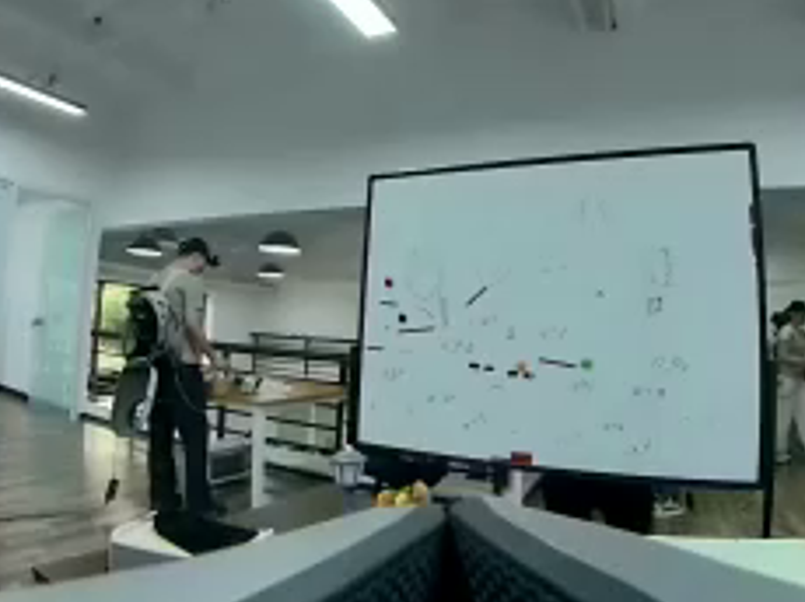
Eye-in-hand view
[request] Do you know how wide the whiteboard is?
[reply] 117.4 centimeters
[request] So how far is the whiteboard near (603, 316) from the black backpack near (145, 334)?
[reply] 239.7 centimeters
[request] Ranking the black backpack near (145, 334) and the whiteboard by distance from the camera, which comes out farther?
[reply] the black backpack
